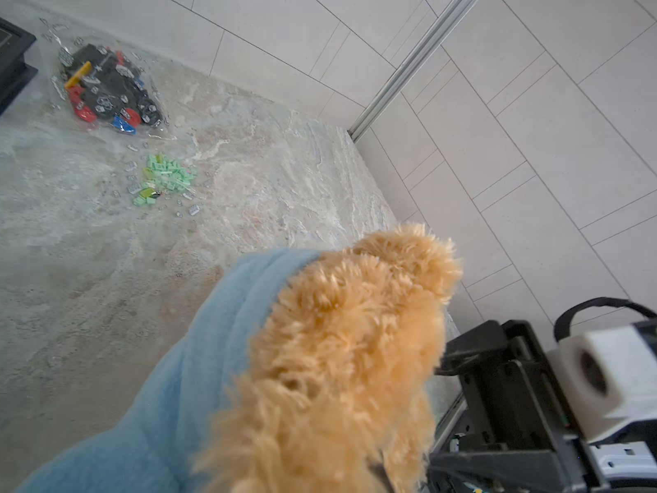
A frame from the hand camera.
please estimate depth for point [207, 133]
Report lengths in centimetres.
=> 46.0
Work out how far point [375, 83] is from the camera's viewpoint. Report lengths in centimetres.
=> 80.3
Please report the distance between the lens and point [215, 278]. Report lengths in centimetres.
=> 33.6
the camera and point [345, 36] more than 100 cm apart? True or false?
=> False.
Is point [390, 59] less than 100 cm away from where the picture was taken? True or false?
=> True.
